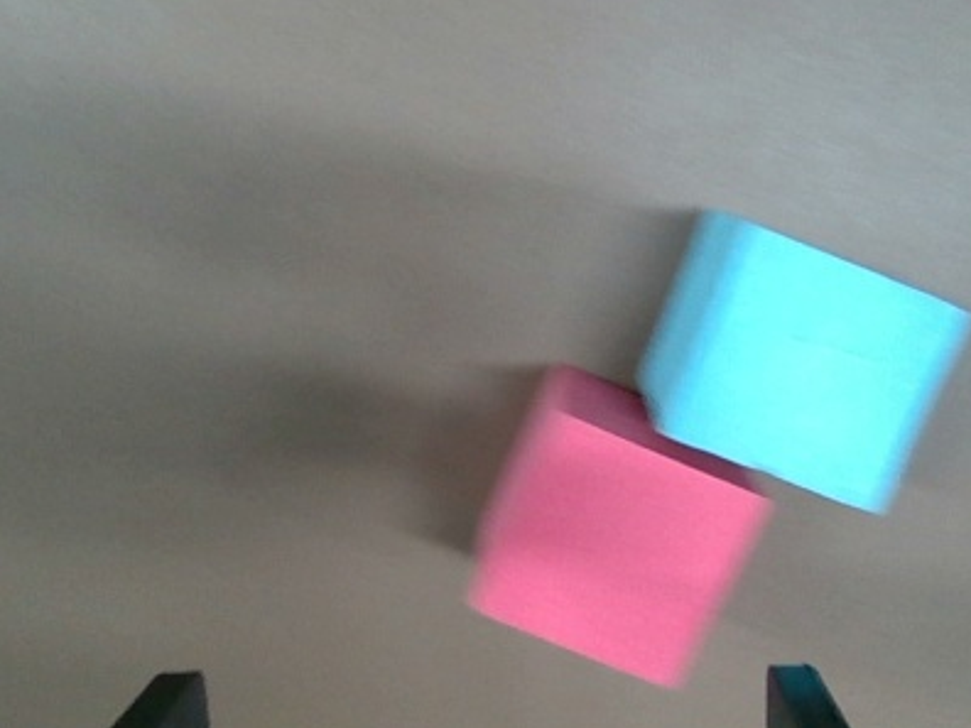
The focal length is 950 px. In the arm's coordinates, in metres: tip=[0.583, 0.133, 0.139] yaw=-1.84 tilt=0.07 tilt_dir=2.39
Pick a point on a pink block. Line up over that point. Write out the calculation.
Pink block: pixel (621, 533)
Going straight down, the gripper lands at: (517, 508)
Offset right in the image ≈ 0.027 m
Offset up in the image ≈ -0.007 m
Image right, in the arm's axes = (cos(yaw), sin(yaw)) = (cos(-1.84), sin(-1.84)) = (-0.266, -0.964)
Image up, in the arm's axes = (-sin(yaw), cos(yaw)) = (0.964, -0.266)
Move = offset right × image right + offset up × image up = 0.027 × (-0.266, -0.964) + (-0.007) × (0.964, -0.266) = (-0.014, -0.024) m
Target = tip + move = (0.583, 0.133) + (-0.014, -0.024) = (0.569, 0.109) m
Length of the move = √((-0.014)² + (-0.024)²) = 0.028 m
Lined up before the move (within 0.02 m)? 0.028 ≥ 0.02, so no
